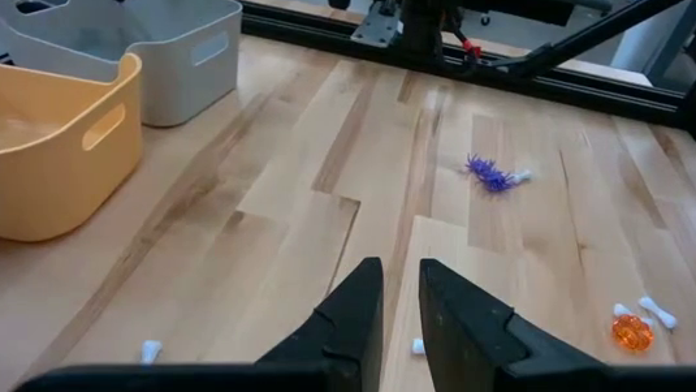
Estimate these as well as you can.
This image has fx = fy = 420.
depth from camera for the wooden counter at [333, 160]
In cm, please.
37.7 cm.

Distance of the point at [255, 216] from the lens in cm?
31.3 cm.

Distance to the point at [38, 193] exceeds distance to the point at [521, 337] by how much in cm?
17.8 cm.

